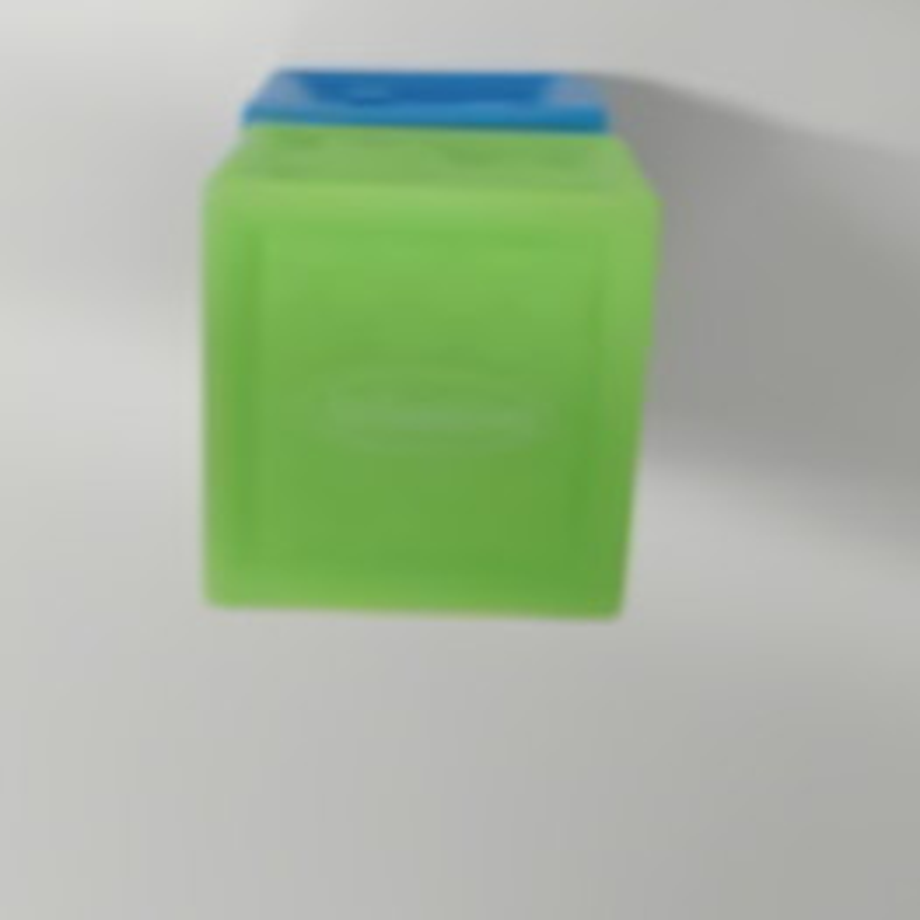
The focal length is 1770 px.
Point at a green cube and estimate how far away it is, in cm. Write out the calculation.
Position in the image: (425, 295)
Edge pixels: (207, 360), (641, 374)
Size in pixels = √((641 − 207)² + (374 − 360)²) = 434 px
True size ≈ 5.2 cm
Distance = focal length × true size / size in pixels = 1770 × 5.2 / 434 = 21.2 cm
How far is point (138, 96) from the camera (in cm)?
31.0
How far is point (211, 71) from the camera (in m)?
0.31
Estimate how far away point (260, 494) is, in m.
0.22
